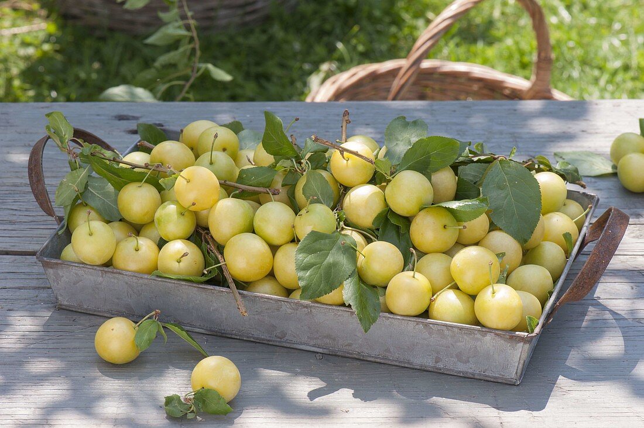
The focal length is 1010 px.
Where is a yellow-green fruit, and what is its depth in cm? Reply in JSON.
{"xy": [409, 193], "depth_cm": 69.5}
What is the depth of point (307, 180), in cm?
72.4
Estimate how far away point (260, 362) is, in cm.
70.5
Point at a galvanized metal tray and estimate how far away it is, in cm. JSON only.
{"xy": [322, 319], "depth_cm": 68.9}
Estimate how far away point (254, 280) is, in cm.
70.9
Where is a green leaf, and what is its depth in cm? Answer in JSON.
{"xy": [513, 199], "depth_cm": 71.8}
